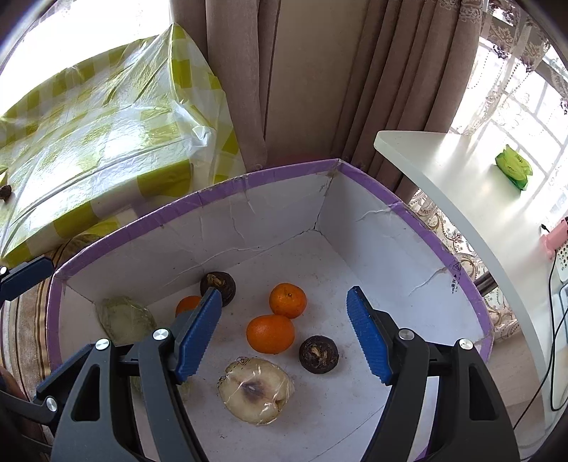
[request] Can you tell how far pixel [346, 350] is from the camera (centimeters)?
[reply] about 20.8 centimeters
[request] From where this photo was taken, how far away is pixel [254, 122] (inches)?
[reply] about 18.5 inches
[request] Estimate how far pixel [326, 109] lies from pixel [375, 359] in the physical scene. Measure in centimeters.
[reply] about 75.9 centimeters
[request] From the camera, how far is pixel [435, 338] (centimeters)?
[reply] about 18.0 centimeters
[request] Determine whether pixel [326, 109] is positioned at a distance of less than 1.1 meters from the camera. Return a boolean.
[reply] true
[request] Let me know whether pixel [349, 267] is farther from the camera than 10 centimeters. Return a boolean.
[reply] true
